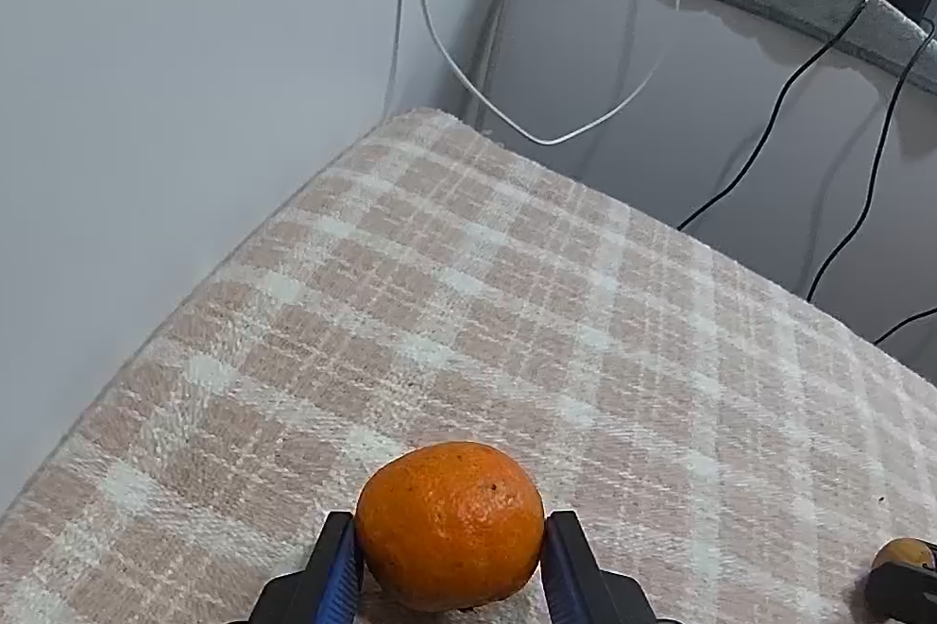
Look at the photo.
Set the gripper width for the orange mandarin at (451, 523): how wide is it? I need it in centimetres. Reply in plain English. The orange mandarin at (451, 523) measures 3.7 cm across.
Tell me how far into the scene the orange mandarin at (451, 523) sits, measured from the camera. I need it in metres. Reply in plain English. Measured from the camera, the orange mandarin at (451, 523) is 0.101 m away.
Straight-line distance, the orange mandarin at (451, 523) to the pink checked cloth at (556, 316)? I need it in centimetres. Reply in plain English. A string stretched from the orange mandarin at (451, 523) to the pink checked cloth at (556, 316) would measure 12.1 cm.
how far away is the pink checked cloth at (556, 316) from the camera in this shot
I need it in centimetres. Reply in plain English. The pink checked cloth at (556, 316) lies at roughly 20.6 cm from the camera.
